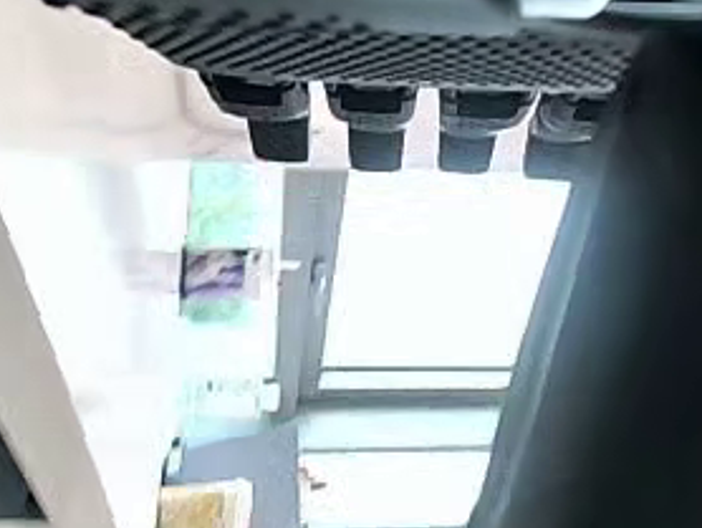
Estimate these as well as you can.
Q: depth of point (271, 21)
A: Approx. 0.062 m
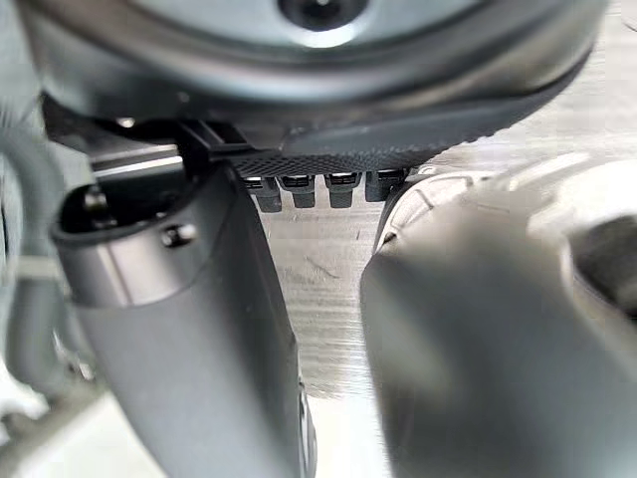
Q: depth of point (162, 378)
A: Approx. 0.052 m
